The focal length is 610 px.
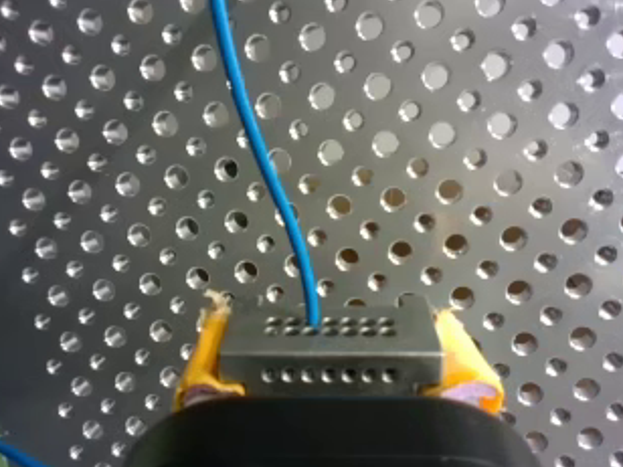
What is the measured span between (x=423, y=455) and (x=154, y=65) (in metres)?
0.189

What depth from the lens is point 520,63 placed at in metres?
0.206

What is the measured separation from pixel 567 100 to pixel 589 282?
6.5cm

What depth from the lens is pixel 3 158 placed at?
0.242 metres

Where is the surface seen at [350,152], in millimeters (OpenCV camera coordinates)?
(14, -29, 221)

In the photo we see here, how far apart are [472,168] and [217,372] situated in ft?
0.443

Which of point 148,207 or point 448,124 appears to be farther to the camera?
point 148,207

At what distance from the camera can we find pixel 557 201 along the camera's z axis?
0.213m

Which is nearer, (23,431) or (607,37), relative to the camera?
(607,37)

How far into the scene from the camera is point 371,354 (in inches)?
4.29

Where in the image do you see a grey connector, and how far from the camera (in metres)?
[330,360], 0.109 metres

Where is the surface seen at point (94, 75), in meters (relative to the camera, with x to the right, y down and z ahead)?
(-0.081, -0.058, 0.230)

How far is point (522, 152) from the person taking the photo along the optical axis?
0.693ft

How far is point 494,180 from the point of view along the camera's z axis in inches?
8.45

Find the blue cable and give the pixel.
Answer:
(261, 158)

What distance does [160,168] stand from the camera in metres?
0.233

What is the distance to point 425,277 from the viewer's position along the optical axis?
0.746 feet

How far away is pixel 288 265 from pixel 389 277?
39 millimetres
